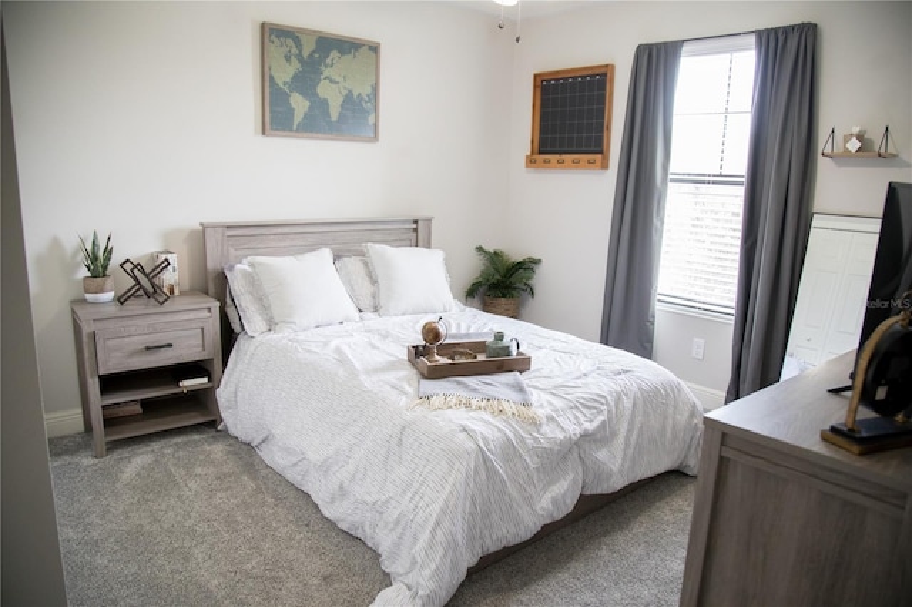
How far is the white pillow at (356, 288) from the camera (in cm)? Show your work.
Edges: (348, 256), (369, 313)
True size ≈ 37.2 cm
Size in pixels = √((369 − 348)² + (313 − 256)²) = 61 px
Focal length ≈ 610 px
Distance from the camera = focal length × true size ÷ size in pixels = 610 × 37.2 ÷ 61 = 372.0 cm
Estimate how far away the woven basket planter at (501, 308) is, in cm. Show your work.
Edges: (482, 305), (519, 308)
True size ≈ 29.3 cm
Size in pixels = √((519 − 482)² + (308 − 305)²) = 37 px
Distance from the camera = focal length × true size ÷ size in pixels = 610 × 29.3 ÷ 37 = 483.1 cm
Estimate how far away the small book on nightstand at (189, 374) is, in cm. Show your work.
Edges: (174, 378), (209, 372)
True size ≈ 19.1 cm
Size in pixels = √((209 − 174)² + (378 − 372)²) = 36 px
Distance from the camera = focal length × true size ÷ size in pixels = 610 × 19.1 ÷ 36 = 323.6 cm
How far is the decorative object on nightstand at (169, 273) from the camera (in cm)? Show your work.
Edges: (165, 250), (170, 296)
True size ≈ 24.6 cm
Size in pixels = √((170 − 165)² + (296 − 250)²) = 46 px
Distance from the camera = focal length × true size ÷ size in pixels = 610 × 24.6 ÷ 46 = 326.2 cm
